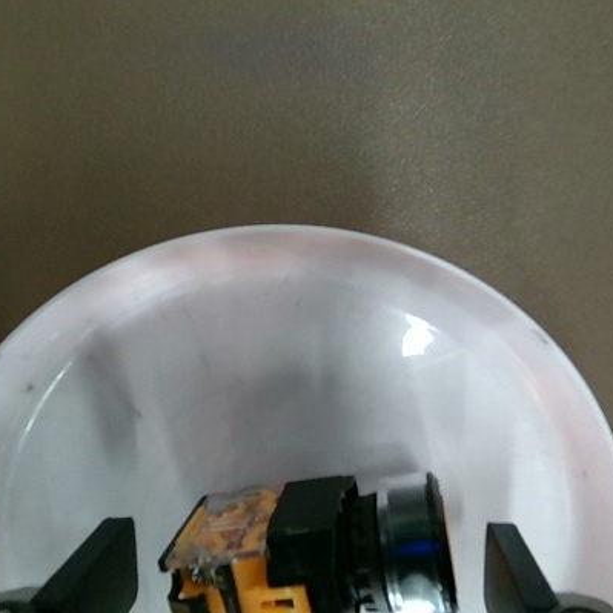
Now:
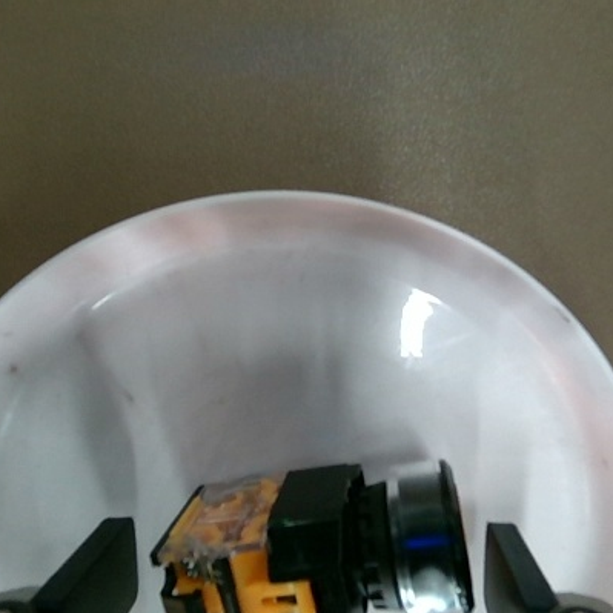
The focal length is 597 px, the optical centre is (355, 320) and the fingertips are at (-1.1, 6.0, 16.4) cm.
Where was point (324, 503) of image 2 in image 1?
[320, 513]
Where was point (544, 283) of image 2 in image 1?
[525, 308]
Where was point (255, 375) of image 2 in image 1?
[256, 392]
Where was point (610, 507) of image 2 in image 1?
[590, 515]
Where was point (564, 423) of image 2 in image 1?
[546, 436]
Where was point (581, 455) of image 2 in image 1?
[562, 466]
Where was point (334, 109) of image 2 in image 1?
[328, 144]
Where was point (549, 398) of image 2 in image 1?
[531, 413]
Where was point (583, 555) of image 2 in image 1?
[564, 560]
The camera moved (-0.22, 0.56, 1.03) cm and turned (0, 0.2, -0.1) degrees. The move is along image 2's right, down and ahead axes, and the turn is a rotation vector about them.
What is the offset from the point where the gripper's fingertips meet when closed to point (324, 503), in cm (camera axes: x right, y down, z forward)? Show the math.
Same point in image 1: (320, 513)
Lens distortion: small
Without the rotation = (320, 513) rotated by (0, -0.2, 0.1) degrees = (318, 513)
Parallax in y = 513 - 503 = 10 px
Pixels from centre = 513 - 320 = 193 px
Depth = (focal length × move down - pixels from centre × move ahead) / parallax = (597 × 0.56 - 193 × 1.03) / 10 = (334.32 - 198.79) / 10 = 135.53 / 10 = 13.6 cm
Right of the camera = (x - centre x) × depth / focal length = (324 - 355) × 13.6 / 597 = -0.7 cm
Down from the camera = (y - centre y) × depth / focal length = (503 - 320) × 13.6 / 597 = 4.2 cm
From the fingertips = (right, down, depth) - fingertips = (-0.7, 4.2, 13.6) - (-1.1, 6.0, 16.4) = (0.4, -1.8, -2.8) cm
Between the fingers? no
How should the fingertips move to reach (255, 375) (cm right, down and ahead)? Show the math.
Same point in image 1: (256, 392)
Lens distortion: small
Without the rotation = (256, 392) rotated by (0, -0.2, 0.1) degrees = (254, 392)
Parallax in y = 392 - 375 = 17 px
Pixels from centre = 392 - 320 = 72 px
Depth = (focal length × move down - pixels from centre × move ahead) / parallax = (597 × 0.56 - 72 × 1.03) / 17 = (334.32 - 74.16) / 17 = 260.16 / 17 = 15.3 cm
Right of the camera = (x - centre x) × depth / focal length = (255 - 355) × 15.3 / 597 = -2.6 cm
Down from the camera = (y - centre y) × depth / focal length = (375 - 320) × 15.3 / 597 = 1.4 cm
From the fingertips = (right, down, depth) - fingertips = (-2.6, 1.4, 15.3) - (-1.1, 6.0, 16.4) = (-1.5, -4.6, -1.1) cm
Between the fingers? no
